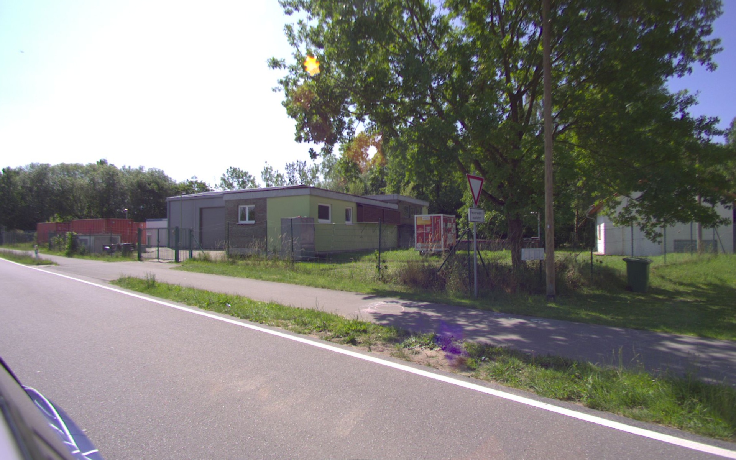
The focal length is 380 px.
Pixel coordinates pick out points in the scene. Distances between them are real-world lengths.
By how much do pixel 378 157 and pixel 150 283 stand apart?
9.72 metres

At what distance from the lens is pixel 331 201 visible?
2301cm

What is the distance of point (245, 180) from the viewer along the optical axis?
261 feet

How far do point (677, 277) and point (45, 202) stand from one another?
90.3m

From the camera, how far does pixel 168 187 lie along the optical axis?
76621 millimetres

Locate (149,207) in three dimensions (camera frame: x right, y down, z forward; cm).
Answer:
(-4105, -391, 7368)

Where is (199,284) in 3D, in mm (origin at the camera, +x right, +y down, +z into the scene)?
(-4973, 1665, 11684)

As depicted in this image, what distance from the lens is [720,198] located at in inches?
377

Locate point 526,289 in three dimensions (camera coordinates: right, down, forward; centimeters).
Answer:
(464, 166, 1076)

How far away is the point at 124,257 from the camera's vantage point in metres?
24.3

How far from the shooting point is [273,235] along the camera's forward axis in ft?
72.9

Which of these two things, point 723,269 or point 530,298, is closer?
point 530,298

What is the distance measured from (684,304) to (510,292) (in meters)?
4.03

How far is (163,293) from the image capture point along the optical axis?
9.80 m

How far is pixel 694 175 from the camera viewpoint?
10.0 meters

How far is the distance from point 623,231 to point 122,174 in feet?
275

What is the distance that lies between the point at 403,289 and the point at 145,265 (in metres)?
16.5

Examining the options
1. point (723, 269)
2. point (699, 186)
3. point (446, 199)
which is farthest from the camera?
point (446, 199)

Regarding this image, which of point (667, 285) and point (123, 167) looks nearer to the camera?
point (667, 285)

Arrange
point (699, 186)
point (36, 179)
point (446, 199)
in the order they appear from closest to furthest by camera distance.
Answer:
point (699, 186)
point (446, 199)
point (36, 179)

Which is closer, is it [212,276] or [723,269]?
[212,276]

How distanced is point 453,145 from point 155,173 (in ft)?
266

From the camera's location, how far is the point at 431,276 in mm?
10349
